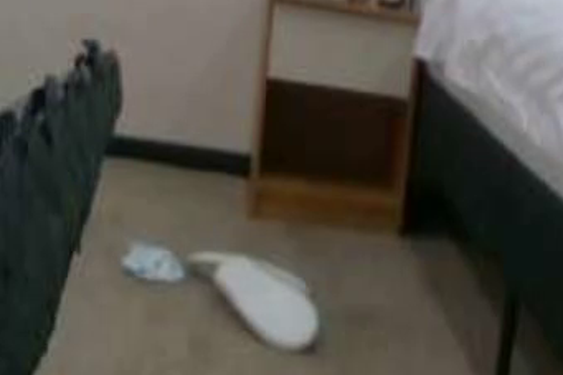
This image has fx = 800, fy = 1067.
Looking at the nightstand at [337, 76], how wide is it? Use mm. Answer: 397 mm
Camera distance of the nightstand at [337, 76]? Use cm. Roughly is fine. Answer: 201 cm
